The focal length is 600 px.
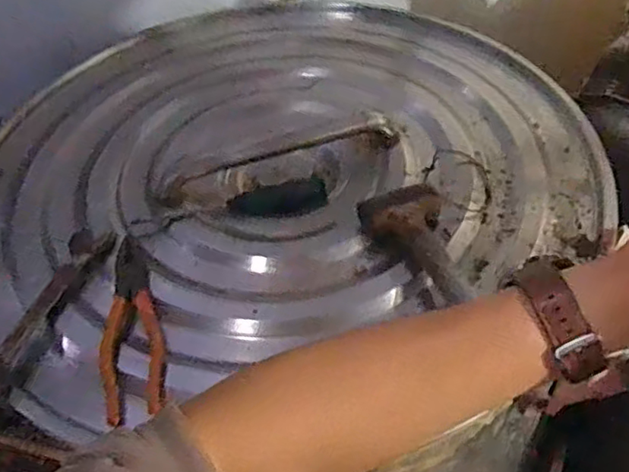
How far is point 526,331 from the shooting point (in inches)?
11.44

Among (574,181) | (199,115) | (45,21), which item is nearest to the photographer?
(574,181)

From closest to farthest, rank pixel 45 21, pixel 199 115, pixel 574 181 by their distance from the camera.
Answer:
pixel 574 181, pixel 199 115, pixel 45 21

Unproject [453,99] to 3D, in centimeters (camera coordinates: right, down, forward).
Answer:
(17.3, -17.0, 74.0)

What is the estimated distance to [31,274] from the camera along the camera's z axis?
58.5 cm

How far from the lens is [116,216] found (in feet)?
2.158

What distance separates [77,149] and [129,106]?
86 mm

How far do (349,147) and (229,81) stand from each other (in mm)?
208

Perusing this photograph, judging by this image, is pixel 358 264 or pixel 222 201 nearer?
pixel 358 264

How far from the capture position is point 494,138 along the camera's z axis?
0.693 m

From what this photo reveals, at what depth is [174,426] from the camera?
0.297 metres

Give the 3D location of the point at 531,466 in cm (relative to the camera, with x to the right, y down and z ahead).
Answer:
(33.7, 35.7, 91.6)

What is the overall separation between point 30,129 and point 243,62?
0.904 ft

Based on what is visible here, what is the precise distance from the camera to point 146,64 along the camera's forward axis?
31.99 inches

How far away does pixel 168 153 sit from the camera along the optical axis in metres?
0.695

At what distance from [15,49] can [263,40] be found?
328 mm

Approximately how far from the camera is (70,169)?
0.697 meters

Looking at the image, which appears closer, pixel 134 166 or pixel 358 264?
pixel 358 264

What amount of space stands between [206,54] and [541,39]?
1.879 feet

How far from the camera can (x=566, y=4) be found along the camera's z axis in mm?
984

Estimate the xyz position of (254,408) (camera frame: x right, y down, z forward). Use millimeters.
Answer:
(-31, 89, 310)

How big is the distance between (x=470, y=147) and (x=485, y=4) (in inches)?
16.93

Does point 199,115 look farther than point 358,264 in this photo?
Yes
